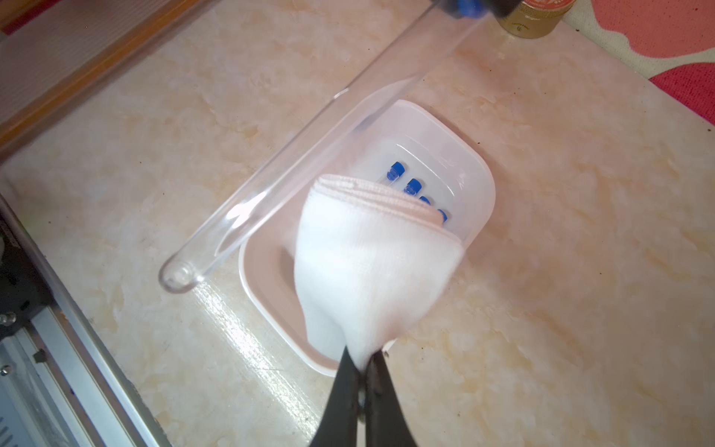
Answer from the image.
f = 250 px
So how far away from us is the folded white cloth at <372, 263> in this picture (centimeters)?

around 8.4 centimeters

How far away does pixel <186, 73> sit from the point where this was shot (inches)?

around 14.0 inches

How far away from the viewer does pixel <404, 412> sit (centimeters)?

around 26.0 centimeters

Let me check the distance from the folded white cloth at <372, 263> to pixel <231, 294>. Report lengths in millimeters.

around 264 millimeters

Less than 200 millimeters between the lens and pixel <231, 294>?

no

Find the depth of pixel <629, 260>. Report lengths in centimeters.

around 29.3 centimeters

